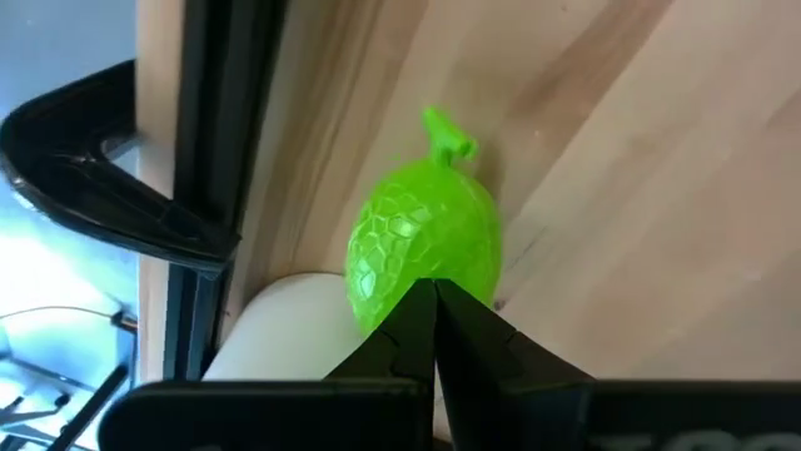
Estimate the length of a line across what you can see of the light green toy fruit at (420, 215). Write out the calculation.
True span ~ 4.4 cm
Edge pixels: (352, 232), (491, 199)
Apparent span = sqrt((491 - 352)**2 + (232 - 199)**2) = 143 px
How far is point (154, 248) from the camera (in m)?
0.133
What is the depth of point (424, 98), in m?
0.126
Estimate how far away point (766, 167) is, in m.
0.120
